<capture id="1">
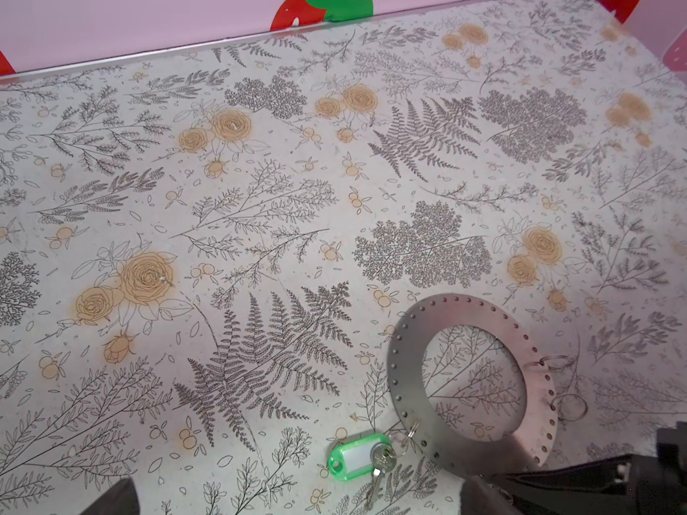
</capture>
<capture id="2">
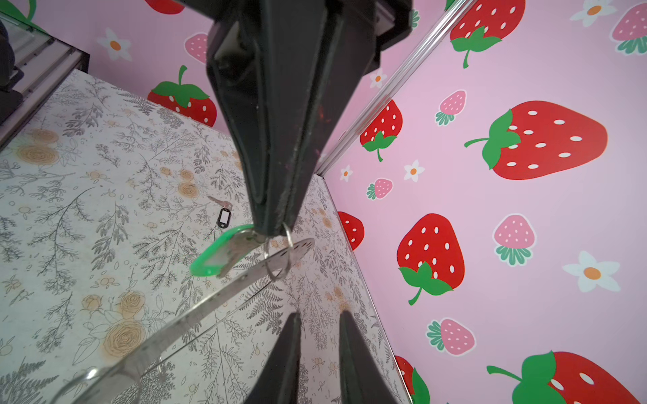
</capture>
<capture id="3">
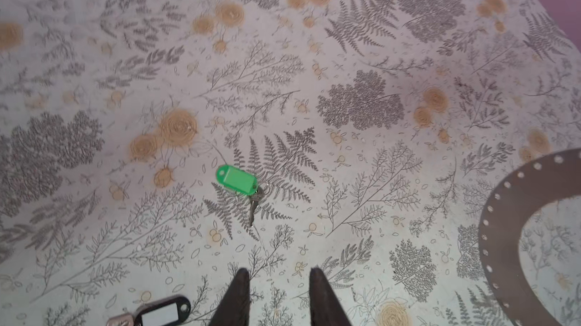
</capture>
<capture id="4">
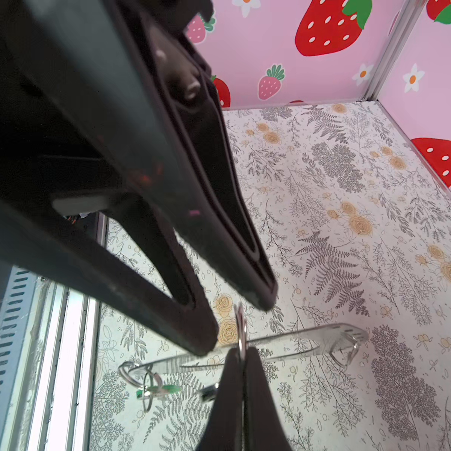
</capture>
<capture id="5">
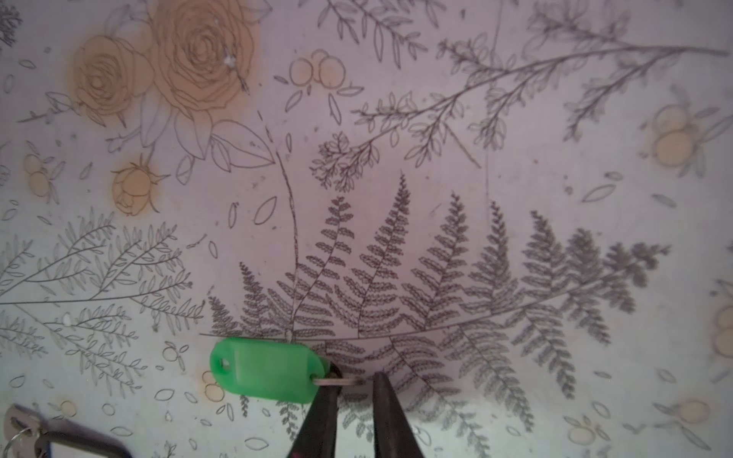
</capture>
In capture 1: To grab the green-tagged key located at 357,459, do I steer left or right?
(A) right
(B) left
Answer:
A
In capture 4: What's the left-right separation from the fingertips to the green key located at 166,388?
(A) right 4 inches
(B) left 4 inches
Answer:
B
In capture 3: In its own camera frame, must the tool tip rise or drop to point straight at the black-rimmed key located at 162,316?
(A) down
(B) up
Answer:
A
